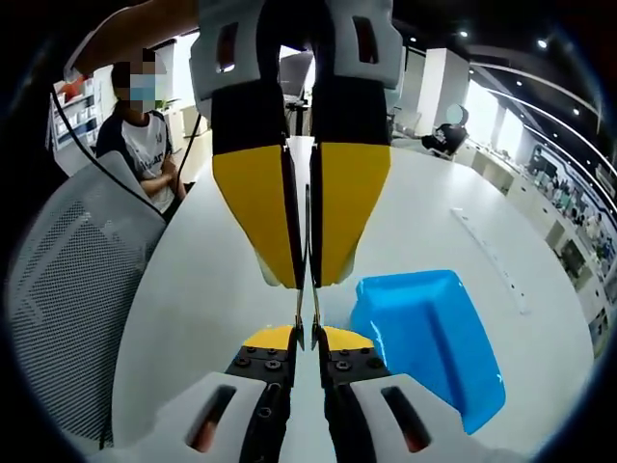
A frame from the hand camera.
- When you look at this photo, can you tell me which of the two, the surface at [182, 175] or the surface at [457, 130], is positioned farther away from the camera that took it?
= surface at [182, 175]
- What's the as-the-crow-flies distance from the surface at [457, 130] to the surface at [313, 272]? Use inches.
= 93
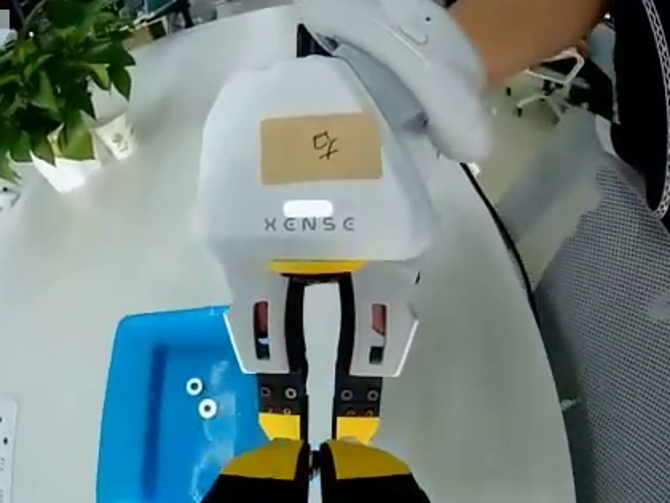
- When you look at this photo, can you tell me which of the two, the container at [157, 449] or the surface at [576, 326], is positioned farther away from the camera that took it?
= surface at [576, 326]
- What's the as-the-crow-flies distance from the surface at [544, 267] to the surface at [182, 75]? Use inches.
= 35
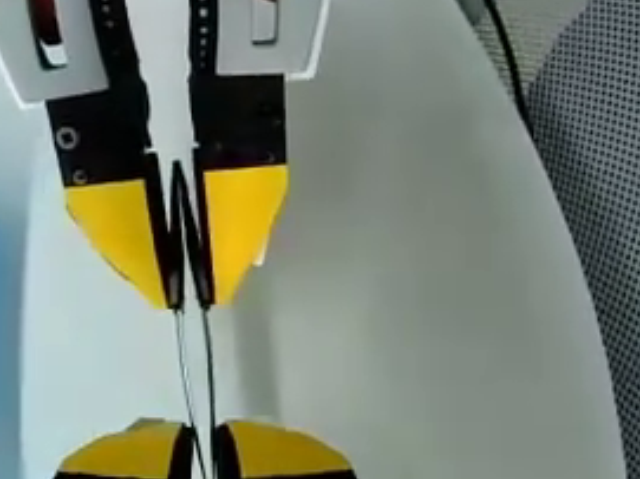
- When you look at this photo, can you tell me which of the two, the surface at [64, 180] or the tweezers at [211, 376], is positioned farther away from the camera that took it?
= tweezers at [211, 376]
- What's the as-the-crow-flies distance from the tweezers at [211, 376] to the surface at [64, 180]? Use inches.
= 3
